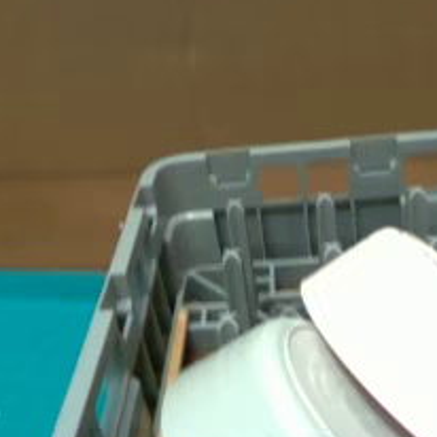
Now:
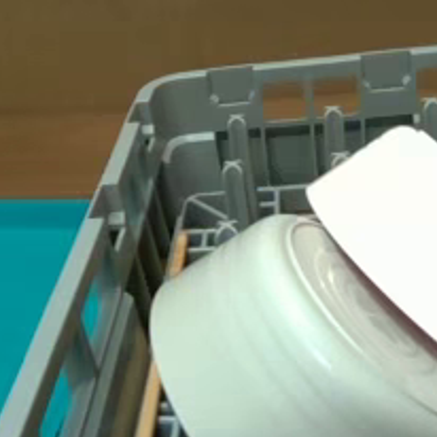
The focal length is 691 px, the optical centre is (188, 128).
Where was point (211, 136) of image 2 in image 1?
[209, 215]
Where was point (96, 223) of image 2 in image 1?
[107, 315]
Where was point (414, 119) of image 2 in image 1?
[401, 201]
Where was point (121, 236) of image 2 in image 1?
[129, 322]
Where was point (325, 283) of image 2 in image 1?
[318, 385]
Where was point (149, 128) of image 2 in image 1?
[152, 210]
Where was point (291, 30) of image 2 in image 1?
[285, 103]
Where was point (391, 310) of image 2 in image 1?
[378, 410]
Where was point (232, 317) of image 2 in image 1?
[234, 420]
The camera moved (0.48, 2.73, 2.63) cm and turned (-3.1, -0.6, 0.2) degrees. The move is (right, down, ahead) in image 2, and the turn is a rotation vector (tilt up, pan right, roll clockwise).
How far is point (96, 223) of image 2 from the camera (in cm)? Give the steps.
Match in image 1: (107, 315)
Lens distortion: small
Corrected for the turn = (107, 315) rotated by (3.1, 0.6, -0.2) degrees = (116, 275)
Parallax in y = 275 − 223 = 52 px
Pixels from centre = 275 − 128 = 147 px
Depth = (focal length × move down − pixels from centre × move ahead) / parallax = (691 × 2.73 − 147 × 2.63) / 52 = (1886.43 − 386.61) / 52 = 1499.82 / 52 = 28.8 cm
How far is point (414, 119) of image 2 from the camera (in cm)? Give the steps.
Match in image 1: (401, 201)
Lens distortion: small
Corrected for the turn = (401, 201) rotated by (3.1, 0.6, -0.2) degrees = (408, 163)
Parallax in y = 163 − 119 = 44 px
Pixels from centre = 163 − 128 = 35 px
Depth = (focal length × move down − pixels from centre × move ahead) / parallax = (691 × 2.73 − 35 × 2.63) / 44 = (1886.43 − 92.05) / 44 = 1794.38 / 44 = 40.8 cm
